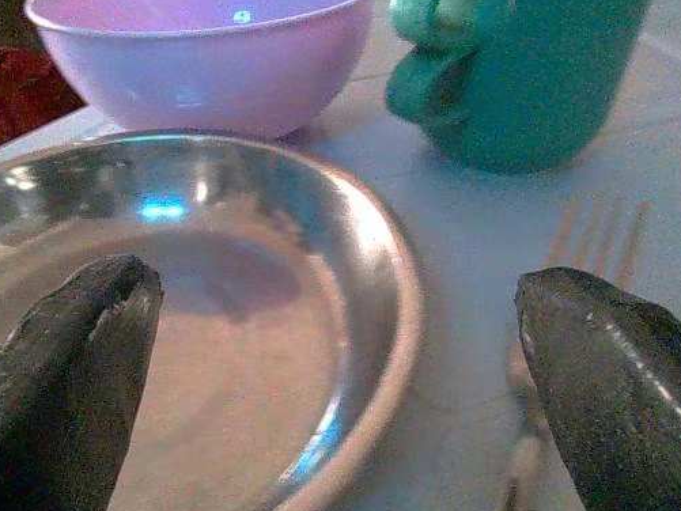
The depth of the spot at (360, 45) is 24.2 cm.
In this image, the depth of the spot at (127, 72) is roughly 19.8 cm.
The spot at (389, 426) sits 13.3 cm from the camera.
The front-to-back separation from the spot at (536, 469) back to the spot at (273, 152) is 6.1 cm.
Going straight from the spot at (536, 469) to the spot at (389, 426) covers 3.4 cm.
